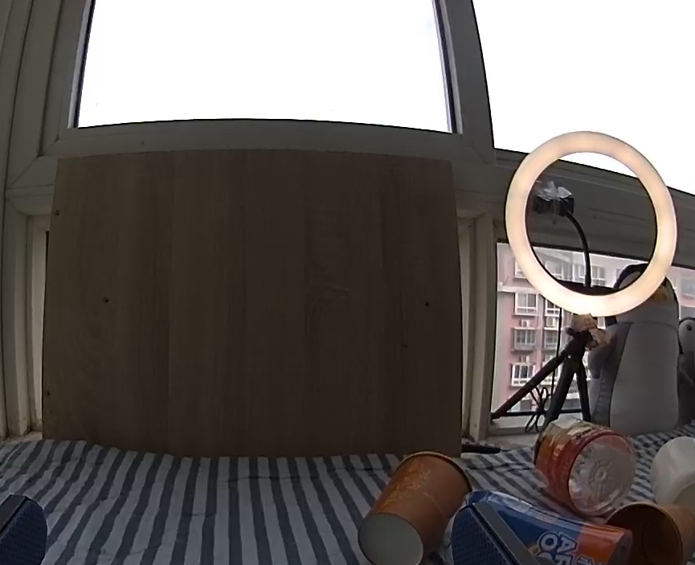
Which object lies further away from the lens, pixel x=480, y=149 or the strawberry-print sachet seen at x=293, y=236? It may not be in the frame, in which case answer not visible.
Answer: not visible
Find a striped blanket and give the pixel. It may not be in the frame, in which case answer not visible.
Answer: x=126, y=505
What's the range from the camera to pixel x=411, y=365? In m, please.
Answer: 0.623 meters.
